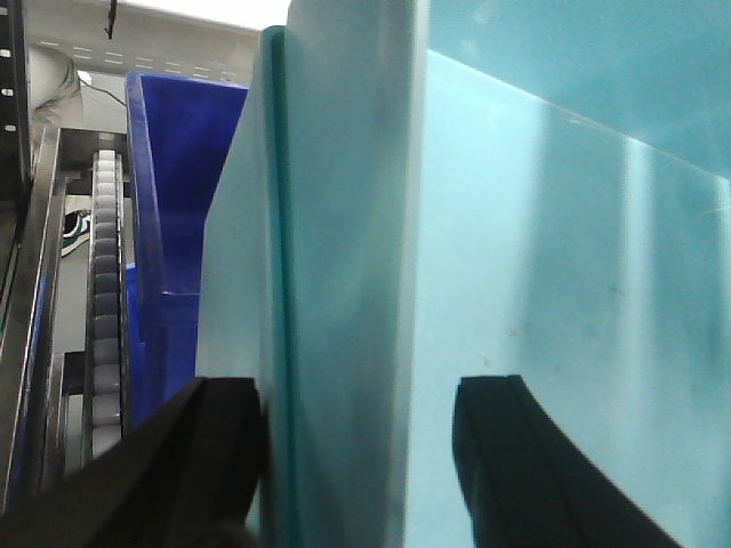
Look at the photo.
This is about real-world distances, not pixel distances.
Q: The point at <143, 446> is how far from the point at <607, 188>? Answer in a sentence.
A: My estimate is 232 millimetres.
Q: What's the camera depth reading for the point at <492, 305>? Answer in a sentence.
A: It's roughly 211 millimetres from the lens.
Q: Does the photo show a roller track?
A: Yes.
